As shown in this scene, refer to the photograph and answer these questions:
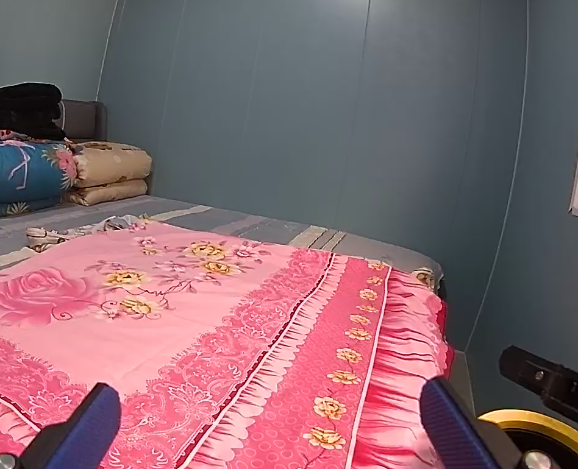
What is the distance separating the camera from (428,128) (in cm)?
174.3

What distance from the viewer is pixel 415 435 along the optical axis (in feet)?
1.48

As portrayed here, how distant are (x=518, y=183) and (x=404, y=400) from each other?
4.672ft

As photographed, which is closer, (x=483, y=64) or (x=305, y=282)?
(x=305, y=282)

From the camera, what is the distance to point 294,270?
1.12 metres

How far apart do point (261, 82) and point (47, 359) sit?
1.86 metres

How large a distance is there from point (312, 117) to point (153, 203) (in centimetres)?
100.3

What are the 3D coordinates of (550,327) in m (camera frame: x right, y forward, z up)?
(0.755, 0.858, -0.239)

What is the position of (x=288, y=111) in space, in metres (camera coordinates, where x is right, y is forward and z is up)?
(0.000, 1.979, 0.677)

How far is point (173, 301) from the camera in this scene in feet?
2.62

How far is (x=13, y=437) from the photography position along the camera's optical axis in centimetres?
29.8

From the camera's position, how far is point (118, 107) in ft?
7.72

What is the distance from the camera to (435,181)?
1769mm

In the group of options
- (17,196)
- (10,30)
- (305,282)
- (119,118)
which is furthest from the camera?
(119,118)

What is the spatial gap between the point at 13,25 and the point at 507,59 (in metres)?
2.75

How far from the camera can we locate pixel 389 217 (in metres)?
1.87

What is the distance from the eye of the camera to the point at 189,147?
7.228 feet

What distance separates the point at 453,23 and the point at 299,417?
1973 millimetres

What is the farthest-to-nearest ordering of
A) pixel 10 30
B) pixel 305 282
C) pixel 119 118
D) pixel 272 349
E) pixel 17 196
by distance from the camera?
pixel 119 118 > pixel 10 30 > pixel 17 196 > pixel 305 282 > pixel 272 349

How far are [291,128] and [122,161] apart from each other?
0.97 m

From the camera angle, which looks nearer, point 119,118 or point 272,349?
point 272,349

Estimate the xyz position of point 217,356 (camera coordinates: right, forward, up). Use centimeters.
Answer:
(-12.3, 61.1, -20.9)

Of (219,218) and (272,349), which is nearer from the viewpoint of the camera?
(272,349)
